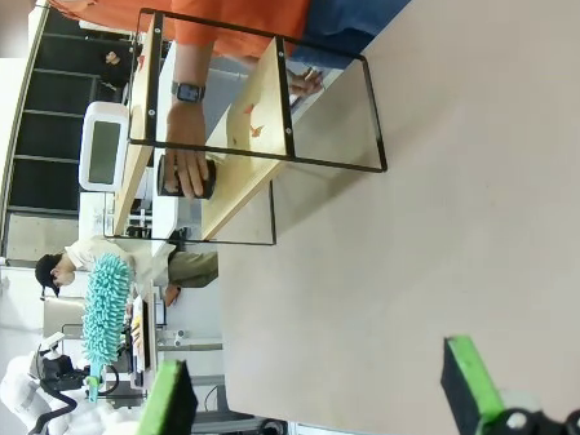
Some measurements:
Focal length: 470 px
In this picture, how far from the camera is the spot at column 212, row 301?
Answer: 4.217 m
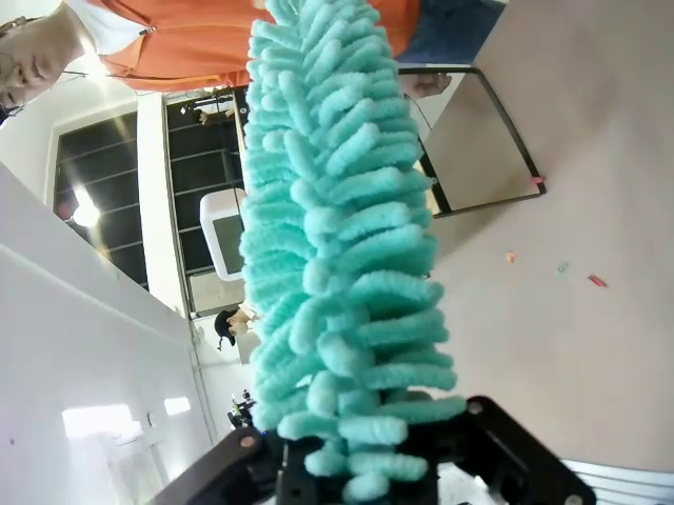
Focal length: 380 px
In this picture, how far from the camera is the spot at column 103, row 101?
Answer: 5.666 m
